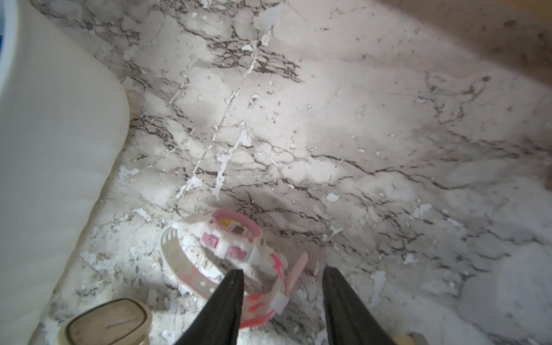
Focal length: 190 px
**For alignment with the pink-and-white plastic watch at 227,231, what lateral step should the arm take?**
About 0.9 in left.

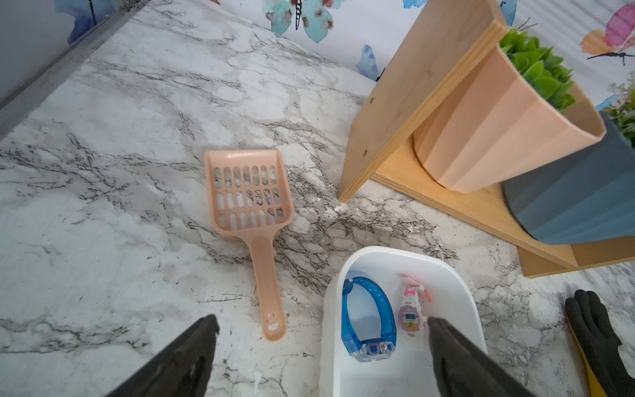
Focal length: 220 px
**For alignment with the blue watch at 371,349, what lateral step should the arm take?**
About 1.9 in right.

